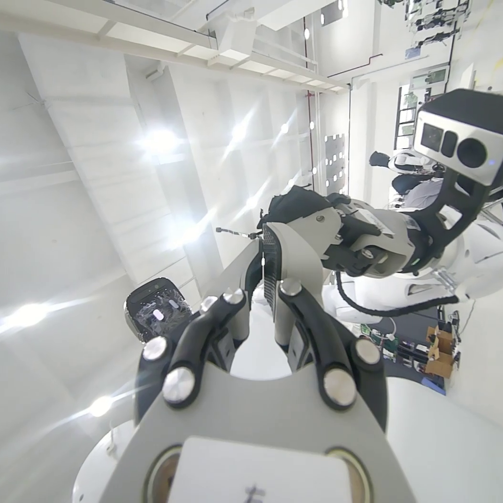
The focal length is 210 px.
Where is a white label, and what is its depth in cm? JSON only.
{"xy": [213, 470], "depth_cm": 4.3}
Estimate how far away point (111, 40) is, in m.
3.676
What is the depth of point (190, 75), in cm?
463.0
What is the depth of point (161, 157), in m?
4.702
